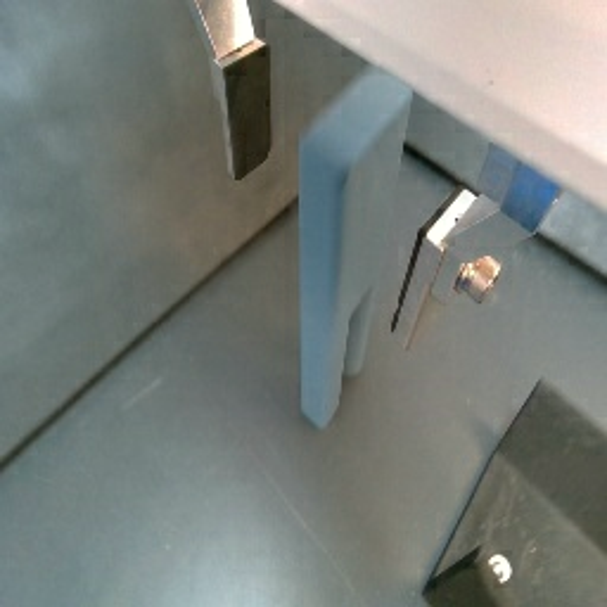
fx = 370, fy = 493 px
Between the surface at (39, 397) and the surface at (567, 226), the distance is 38.5 cm.
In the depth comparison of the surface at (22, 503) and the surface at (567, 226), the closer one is the surface at (22, 503).
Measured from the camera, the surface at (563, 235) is 28.6 cm away.
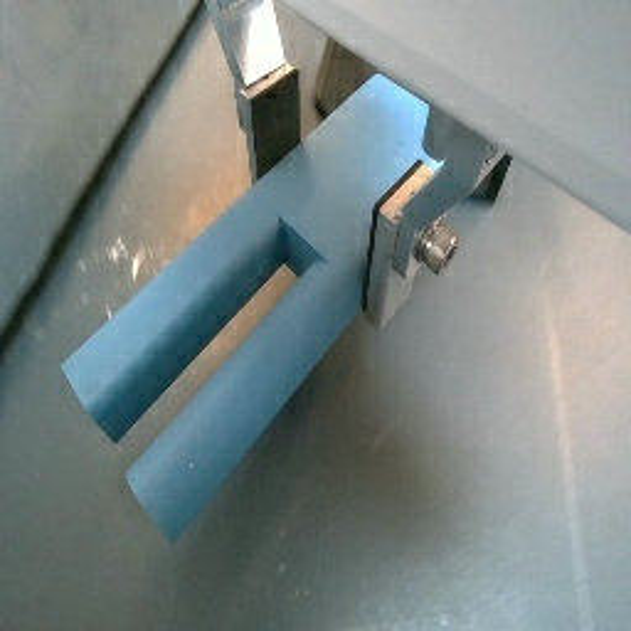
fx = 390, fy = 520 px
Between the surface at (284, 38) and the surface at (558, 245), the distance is 22.2 cm.
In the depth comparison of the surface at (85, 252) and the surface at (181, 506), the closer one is the surface at (181, 506).
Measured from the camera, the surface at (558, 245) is 20.3 cm away.
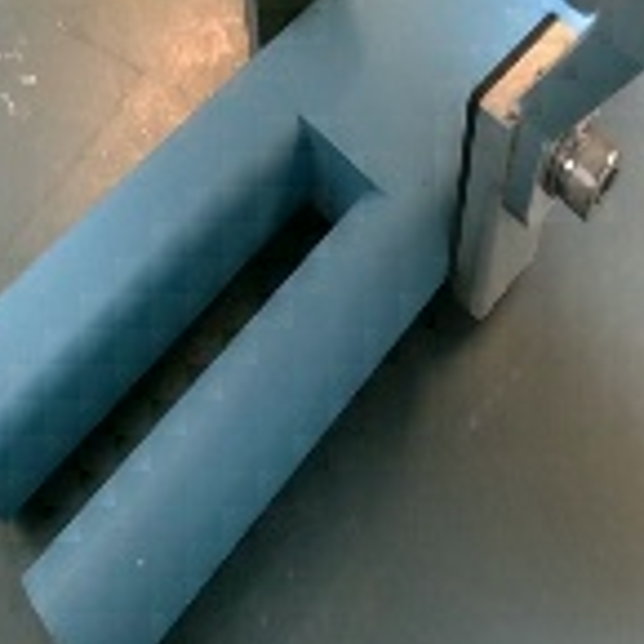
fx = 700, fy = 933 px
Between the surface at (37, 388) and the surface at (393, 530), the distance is 6.6 cm.
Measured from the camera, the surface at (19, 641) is 11.9 cm away.
